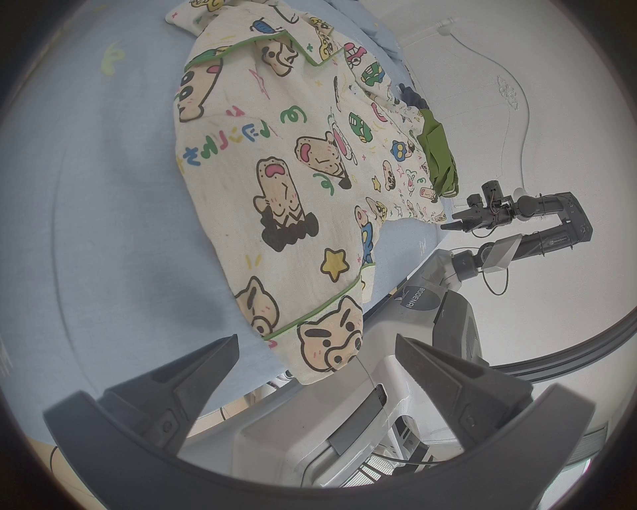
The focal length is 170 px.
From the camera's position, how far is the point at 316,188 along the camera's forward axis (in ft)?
0.430

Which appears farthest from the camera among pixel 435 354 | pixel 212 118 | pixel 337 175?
pixel 337 175

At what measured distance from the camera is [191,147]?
0.082 m

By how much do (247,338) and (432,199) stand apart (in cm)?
45.5

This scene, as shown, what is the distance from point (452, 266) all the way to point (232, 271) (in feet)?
1.786

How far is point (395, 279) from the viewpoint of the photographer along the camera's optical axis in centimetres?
24.8

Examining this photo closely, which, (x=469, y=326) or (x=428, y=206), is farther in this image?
(x=428, y=206)

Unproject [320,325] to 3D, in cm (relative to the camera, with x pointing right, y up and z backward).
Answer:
(0.2, -4.5, -10.5)

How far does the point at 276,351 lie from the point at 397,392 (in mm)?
176

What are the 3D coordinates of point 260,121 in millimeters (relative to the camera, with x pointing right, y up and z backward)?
(-43, 101, -106)

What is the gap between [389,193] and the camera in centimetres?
24.7

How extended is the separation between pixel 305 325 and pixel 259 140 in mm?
129

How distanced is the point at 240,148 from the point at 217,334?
0.121 m

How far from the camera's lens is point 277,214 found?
0.360 ft

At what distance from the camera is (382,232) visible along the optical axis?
22.4 centimetres

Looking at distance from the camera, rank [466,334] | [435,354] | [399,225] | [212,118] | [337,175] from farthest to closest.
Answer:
1. [399,225]
2. [466,334]
3. [337,175]
4. [212,118]
5. [435,354]

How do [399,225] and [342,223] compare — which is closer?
[342,223]

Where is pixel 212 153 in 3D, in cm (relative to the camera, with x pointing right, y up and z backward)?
(-6.7, 6.4, -8.9)

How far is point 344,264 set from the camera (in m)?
0.124

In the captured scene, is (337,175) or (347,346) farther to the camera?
(337,175)

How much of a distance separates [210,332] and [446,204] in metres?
0.915

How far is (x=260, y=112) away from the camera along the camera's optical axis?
106 mm

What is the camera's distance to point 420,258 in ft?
1.098
